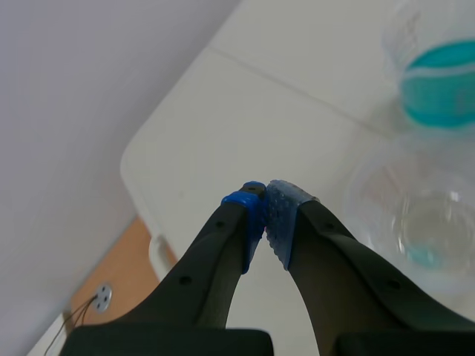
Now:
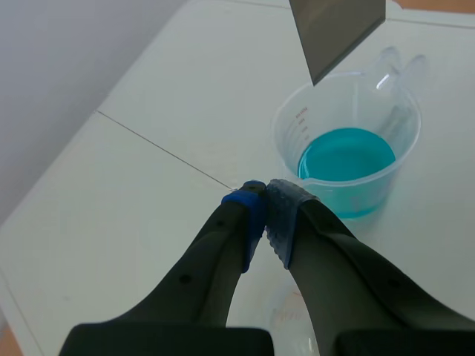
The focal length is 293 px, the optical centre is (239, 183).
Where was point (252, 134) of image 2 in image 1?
[353, 69]
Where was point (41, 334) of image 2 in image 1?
[158, 227]
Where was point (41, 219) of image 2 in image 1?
[157, 144]
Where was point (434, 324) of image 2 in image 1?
on the gripper
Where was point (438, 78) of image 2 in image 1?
out of view
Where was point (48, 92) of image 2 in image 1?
[164, 40]
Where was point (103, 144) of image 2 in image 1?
[210, 83]
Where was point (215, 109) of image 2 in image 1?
[317, 48]
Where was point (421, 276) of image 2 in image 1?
out of view
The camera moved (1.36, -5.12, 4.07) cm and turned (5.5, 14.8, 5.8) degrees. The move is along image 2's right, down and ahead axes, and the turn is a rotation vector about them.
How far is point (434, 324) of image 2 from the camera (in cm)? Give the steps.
Same point in image 1: it moves with the camera, so can't triangulate
Estimated depth ≈ 5.5 cm
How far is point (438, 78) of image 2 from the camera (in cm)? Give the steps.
Same point in image 1: out of view, so can't triangulate
Estimated depth ≈ 27.3 cm
